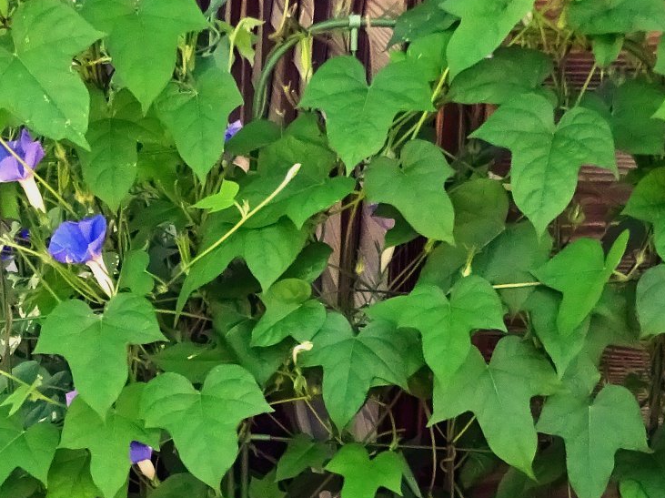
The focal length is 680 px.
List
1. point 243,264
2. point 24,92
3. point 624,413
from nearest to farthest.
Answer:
point 24,92, point 624,413, point 243,264

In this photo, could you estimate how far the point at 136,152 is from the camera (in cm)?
69

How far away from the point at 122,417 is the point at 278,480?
0.23 m

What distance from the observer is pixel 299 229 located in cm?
66

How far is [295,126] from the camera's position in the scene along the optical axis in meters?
0.75

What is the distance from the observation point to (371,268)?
108 centimetres

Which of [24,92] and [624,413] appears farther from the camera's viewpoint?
[624,413]

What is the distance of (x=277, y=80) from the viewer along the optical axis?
1199 millimetres

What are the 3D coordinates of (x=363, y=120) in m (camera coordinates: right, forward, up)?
(0.03, 0.62, 0.12)

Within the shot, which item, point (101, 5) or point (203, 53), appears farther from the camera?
point (203, 53)

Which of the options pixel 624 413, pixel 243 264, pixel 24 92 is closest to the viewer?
pixel 24 92

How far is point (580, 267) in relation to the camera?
2.12 feet

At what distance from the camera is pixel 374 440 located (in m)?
0.93

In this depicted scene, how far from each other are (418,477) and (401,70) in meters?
0.58

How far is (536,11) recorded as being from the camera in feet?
2.16

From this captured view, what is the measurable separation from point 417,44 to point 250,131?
0.69 feet

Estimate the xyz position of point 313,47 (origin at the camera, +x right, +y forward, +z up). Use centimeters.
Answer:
(-3, 111, 33)

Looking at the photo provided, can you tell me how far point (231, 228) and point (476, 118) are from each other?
1.38ft

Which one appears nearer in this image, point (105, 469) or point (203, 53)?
point (105, 469)

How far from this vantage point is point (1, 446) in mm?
638

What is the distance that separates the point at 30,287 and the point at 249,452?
1.19 ft

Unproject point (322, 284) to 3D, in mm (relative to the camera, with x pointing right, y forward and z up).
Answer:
(-16, 1118, -58)

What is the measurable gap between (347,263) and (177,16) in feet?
1.36
